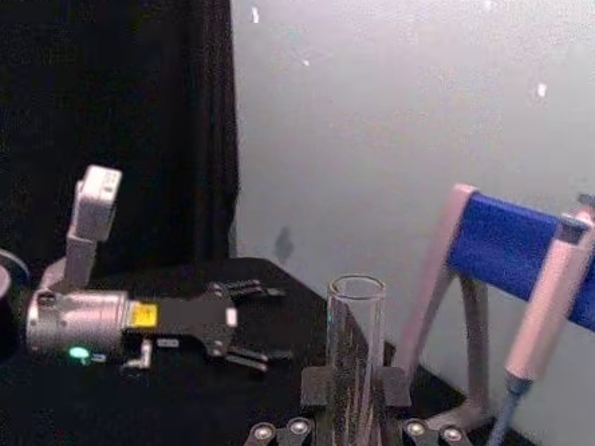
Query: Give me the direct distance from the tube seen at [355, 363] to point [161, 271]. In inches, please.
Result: approximately 34.0 in
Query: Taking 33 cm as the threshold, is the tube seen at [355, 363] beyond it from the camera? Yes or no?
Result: no
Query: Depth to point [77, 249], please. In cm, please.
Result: approximately 40.8 cm
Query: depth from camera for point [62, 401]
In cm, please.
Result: approximately 60.3 cm
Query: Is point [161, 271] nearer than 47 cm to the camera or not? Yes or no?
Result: no
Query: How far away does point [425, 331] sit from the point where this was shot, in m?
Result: approximately 0.484 m
